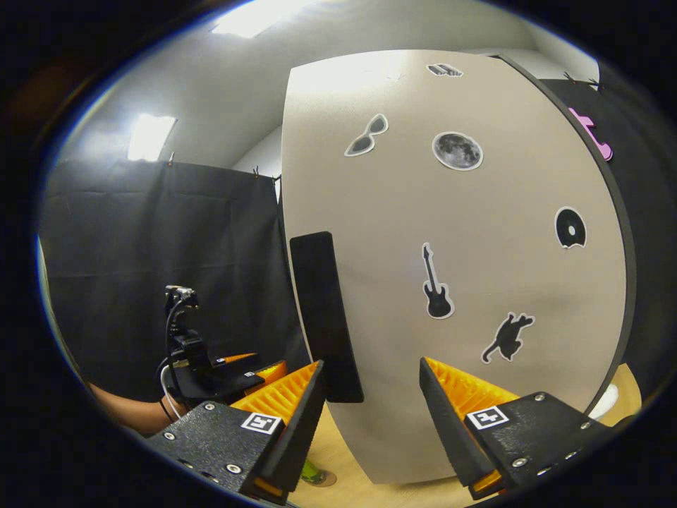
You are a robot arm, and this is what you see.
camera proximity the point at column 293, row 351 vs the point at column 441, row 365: The point at column 441, row 365
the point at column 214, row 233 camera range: 96 centimetres
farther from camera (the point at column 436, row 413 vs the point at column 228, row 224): The point at column 228, row 224
